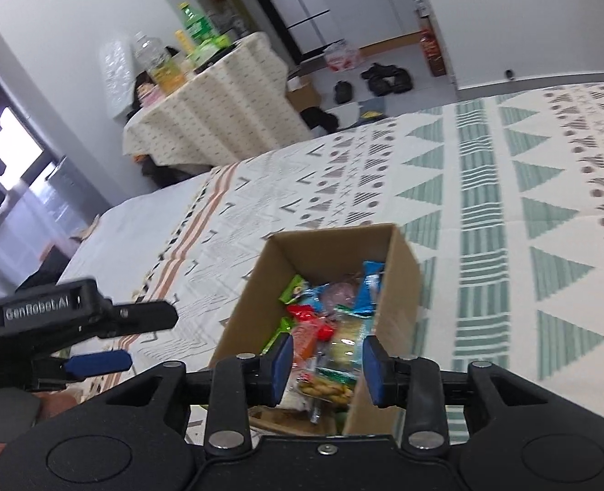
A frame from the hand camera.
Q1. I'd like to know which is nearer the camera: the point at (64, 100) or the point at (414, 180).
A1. point at (414, 180)

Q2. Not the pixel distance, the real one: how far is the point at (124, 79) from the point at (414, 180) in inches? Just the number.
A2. 68.0

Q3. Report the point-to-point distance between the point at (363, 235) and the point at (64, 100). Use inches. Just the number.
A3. 68.9

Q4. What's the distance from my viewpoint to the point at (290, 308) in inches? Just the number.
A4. 14.4

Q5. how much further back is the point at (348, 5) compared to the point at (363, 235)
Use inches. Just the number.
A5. 71.1

